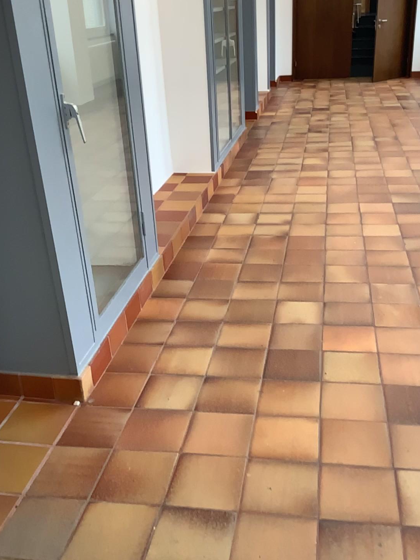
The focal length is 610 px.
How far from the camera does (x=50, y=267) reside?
7.61 ft

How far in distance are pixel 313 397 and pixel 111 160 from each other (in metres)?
1.64

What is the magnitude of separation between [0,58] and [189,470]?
1.49 metres

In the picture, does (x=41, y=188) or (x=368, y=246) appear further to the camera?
(x=368, y=246)

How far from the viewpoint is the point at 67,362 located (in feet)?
8.12

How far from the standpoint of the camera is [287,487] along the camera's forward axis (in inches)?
78.4

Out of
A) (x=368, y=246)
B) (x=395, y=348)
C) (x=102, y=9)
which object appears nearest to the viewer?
(x=395, y=348)

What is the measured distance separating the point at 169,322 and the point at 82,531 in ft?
4.49

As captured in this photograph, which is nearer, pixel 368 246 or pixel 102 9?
pixel 102 9

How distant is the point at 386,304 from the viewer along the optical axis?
3.18m

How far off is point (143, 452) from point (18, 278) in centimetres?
81

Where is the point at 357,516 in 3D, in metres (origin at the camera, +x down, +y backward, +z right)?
(0.73, -1.86, 0.46)

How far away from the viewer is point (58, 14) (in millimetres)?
2993

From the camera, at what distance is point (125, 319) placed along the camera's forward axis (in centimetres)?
312

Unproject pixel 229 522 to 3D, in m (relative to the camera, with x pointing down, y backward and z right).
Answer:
(0.75, -1.87, 0.06)

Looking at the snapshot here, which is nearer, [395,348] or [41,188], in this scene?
[41,188]

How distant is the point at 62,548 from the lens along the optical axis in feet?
5.99

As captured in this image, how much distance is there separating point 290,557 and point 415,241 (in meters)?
2.71

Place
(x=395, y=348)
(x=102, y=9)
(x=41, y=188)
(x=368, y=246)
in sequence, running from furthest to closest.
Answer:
(x=368, y=246), (x=102, y=9), (x=395, y=348), (x=41, y=188)

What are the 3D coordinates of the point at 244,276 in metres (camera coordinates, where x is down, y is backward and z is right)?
(-0.02, -3.60, 0.20)

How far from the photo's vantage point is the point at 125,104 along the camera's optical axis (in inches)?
127

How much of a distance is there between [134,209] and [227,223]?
1.10 meters

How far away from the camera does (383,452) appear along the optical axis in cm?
212
